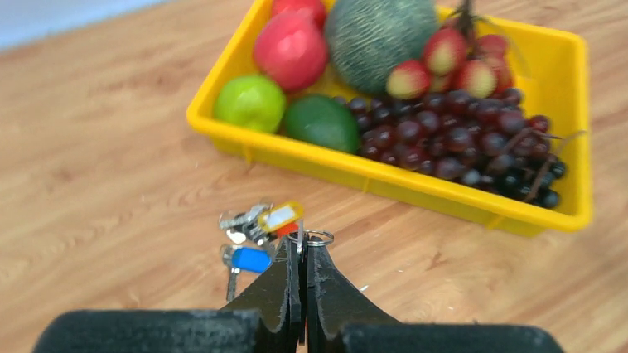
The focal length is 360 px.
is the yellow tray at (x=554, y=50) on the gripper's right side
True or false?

true

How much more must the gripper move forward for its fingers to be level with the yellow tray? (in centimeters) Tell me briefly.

Roughly 30.4 cm.

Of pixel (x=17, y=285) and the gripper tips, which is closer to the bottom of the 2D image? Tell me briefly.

Pixel (x=17, y=285) is closer to the bottom edge than the gripper tips.

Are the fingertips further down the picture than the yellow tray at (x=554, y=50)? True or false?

True.

